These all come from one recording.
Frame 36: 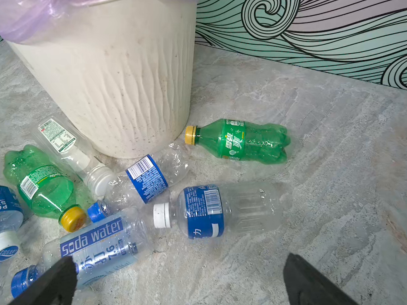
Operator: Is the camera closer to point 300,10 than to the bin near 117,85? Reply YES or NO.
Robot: NO.
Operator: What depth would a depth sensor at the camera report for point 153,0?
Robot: Around 17.9 cm.
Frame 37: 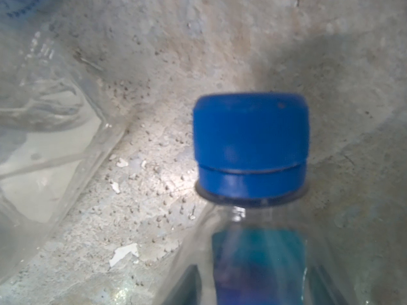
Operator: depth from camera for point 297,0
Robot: Around 7.0 cm.
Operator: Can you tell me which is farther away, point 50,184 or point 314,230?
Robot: Point 50,184.
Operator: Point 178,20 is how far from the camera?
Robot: Around 8.9 cm.
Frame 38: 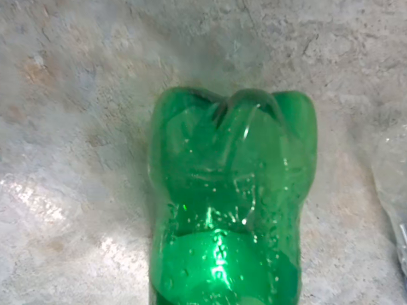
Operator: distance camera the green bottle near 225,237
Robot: Around 9.9 cm.
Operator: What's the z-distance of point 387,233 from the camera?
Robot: Around 17.8 cm.
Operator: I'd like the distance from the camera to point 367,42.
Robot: Around 15.7 cm.
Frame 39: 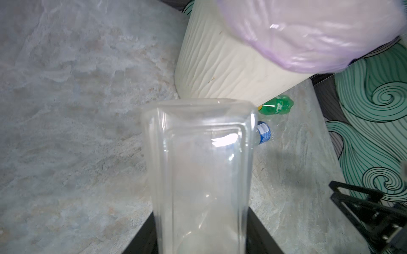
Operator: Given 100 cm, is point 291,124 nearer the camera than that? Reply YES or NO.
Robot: YES.
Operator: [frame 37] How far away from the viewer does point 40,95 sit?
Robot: Around 12.5 cm.
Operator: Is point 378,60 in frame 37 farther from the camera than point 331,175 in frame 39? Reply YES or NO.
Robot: NO.
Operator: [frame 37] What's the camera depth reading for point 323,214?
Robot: Around 8.2 cm.
